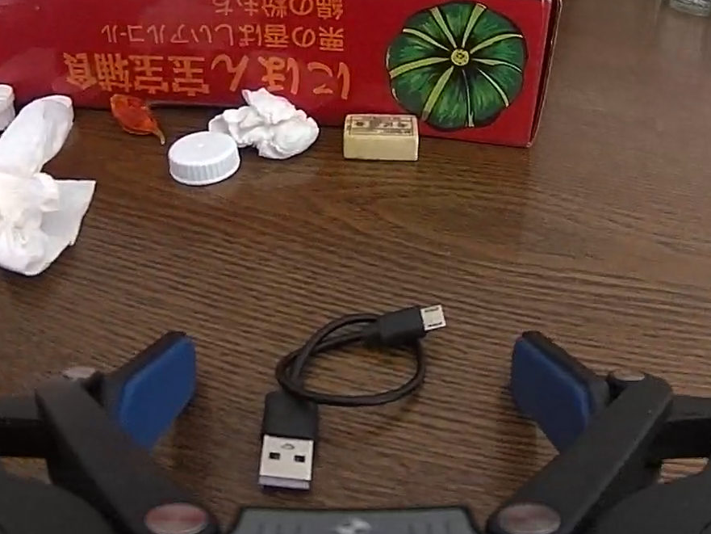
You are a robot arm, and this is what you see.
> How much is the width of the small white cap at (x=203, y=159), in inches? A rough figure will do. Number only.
1
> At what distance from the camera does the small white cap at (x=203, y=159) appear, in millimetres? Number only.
238
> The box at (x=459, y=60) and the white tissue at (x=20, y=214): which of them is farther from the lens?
box
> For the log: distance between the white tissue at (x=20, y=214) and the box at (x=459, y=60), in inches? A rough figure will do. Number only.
7
